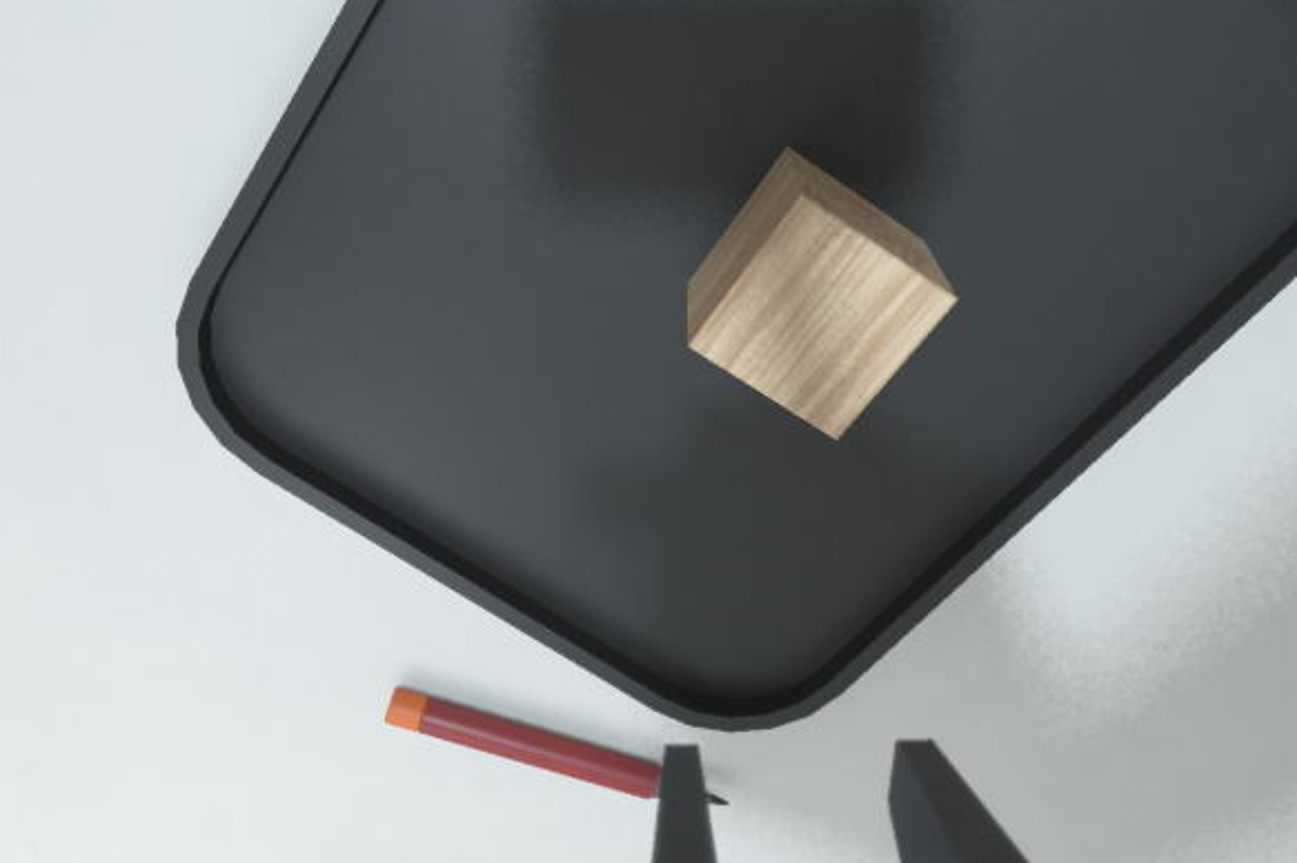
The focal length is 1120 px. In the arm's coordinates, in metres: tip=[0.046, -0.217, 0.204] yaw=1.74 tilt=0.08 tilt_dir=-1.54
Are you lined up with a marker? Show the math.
Marker: at (526, 744)
Spot straight below the gripper: (727, 178)
Gap right in the image: about -0.069 m
Gap up in the image: about -0.206 m
Image right, in the arm's axes = (cos(yaw), sin(yaw)) = (cos(1.74), sin(1.74)) = (-0.168, 0.986)
Image up, in the arm's axes = (-sin(yaw), cos(yaw)) = (-0.986, -0.168)
Move = gap right * image right + gap up * image up = -0.069 * (-0.168, 0.986) + (-0.206) * (-0.986, -0.168) = (0.215, -0.033) m
New position = tip + move = (0.046, -0.217) + (0.215, -0.033) = (0.261, -0.250) m
Length of the move = sqrt(0.215^2 + (-0.033)^2) = 0.218 m
Lined up (within 0.02 m)? 0.218 >= 0.02, so no
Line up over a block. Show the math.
Block: at (815, 296)
Spot straight below the gripper: (727, 178)
Gap right in the image: about 0.020 m
Gap up in the image: about -0.018 m
Image right, in the arm's axes = (cos(yaw), sin(yaw)) = (cos(1.74), sin(1.74)) = (-0.168, 0.986)
Image up, in the arm's axes = (-sin(yaw), cos(yaw)) = (-0.986, -0.168)
Move = gap right * image right + gap up * image up = 0.020 * (-0.168, 0.986) + (-0.018) * (-0.986, -0.168) = (0.014, 0.023) m
New position = tip + move = (0.046, -0.217) + (0.014, 0.023) = (0.060, -0.194) m
Length of the move = sqrt(0.014^2 + 0.023^2) = 0.027 m
Lined up already (within 0.02 m)? 0.027 >= 0.02, so no
